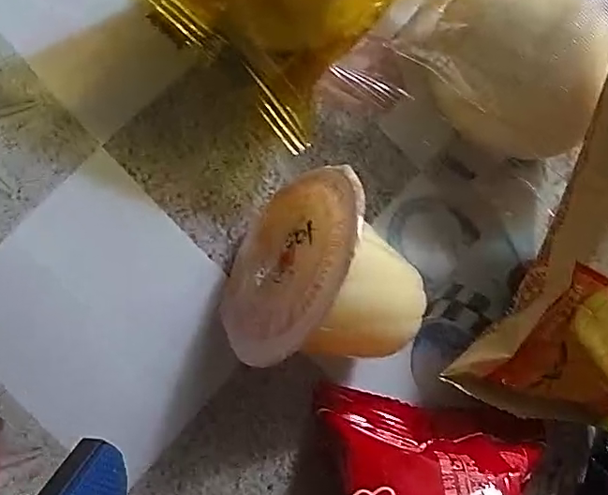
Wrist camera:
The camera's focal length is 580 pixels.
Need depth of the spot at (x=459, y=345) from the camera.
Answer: Roughly 6.3 inches.
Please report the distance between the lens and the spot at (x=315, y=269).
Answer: Roughly 4.6 inches.
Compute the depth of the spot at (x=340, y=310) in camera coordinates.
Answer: Roughly 4.5 inches.
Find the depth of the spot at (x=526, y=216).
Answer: Roughly 6.8 inches.
